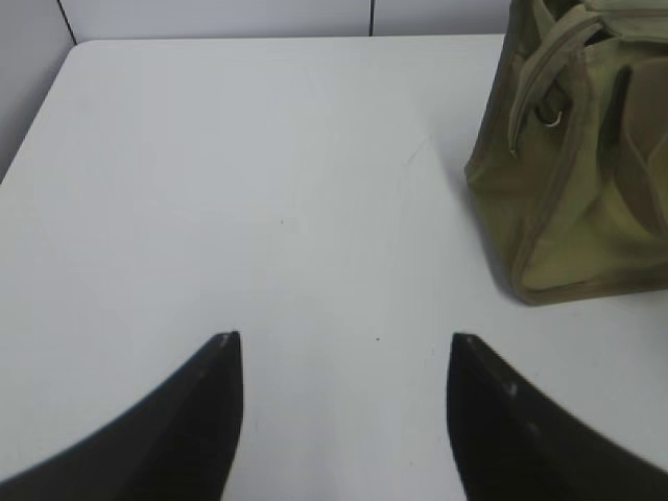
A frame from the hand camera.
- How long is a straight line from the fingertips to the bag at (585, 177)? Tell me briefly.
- From the end effector fingertips to the bag at (585, 177) it is 27.6 cm.
